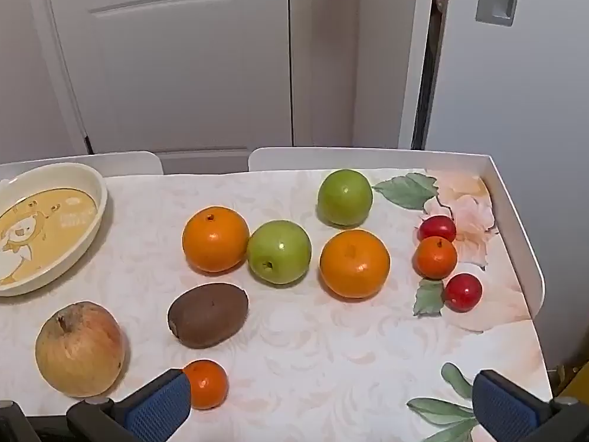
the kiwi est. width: 0.065 meters
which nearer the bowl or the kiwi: The kiwi
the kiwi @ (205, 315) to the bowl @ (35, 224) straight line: 0.278 meters
